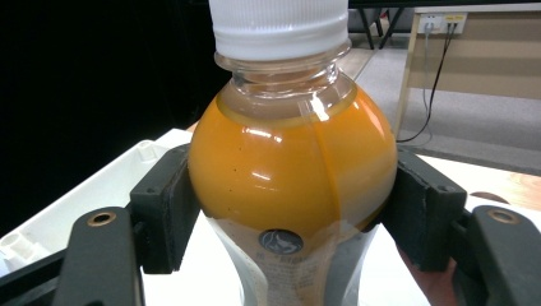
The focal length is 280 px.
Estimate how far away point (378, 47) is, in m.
2.943
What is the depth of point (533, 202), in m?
0.347
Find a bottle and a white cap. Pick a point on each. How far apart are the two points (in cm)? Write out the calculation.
Bottle: pixel (291, 160), depth ≈ 6.3 cm
White cap: pixel (267, 29), depth ≈ 5.8 cm
Offset in the image plane ≈ 2.8 cm
Depth offset = 6.3 − 5.8 = 0.5 cm
Distance = √(offset in the image plane² + depth offset²) = √(2.8² + 0.5²) = 2.8 cm
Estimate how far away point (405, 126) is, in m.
1.723
